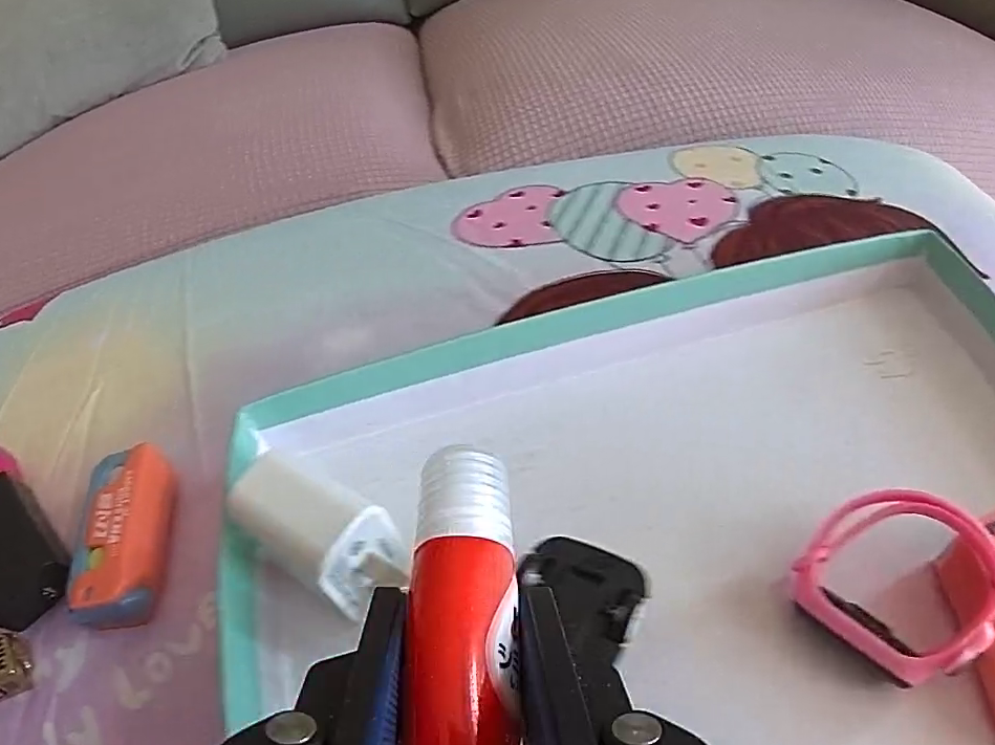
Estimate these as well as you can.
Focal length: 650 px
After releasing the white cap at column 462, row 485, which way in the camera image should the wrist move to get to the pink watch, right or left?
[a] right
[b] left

[a] right

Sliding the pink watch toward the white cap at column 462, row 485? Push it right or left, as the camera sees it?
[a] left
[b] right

[a] left

